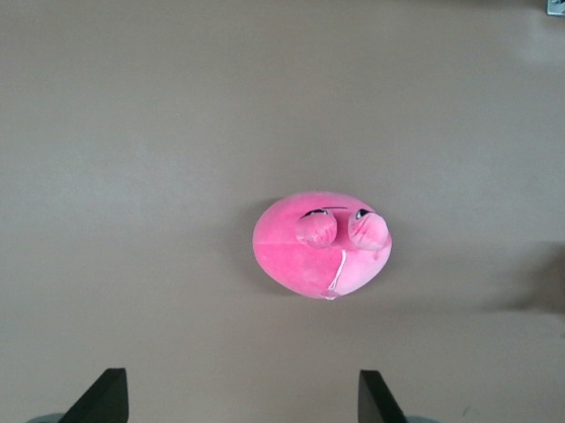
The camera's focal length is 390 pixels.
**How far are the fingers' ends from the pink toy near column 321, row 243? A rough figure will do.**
It's 296 millimeters.

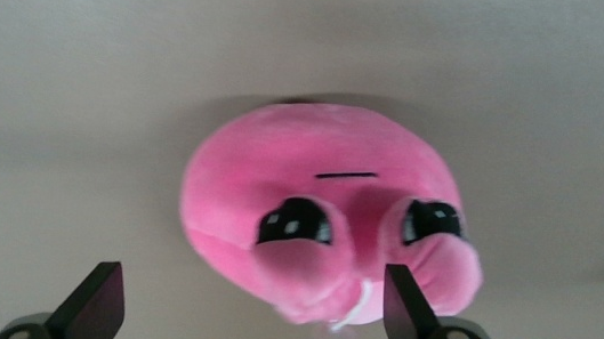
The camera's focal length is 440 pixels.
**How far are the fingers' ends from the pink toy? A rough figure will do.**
It's 68 millimeters.

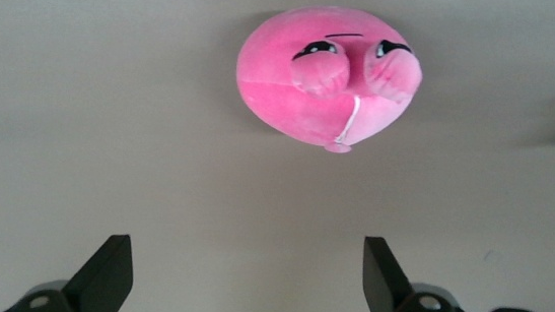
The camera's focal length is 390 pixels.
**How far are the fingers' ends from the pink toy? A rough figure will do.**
It's 172 millimeters.

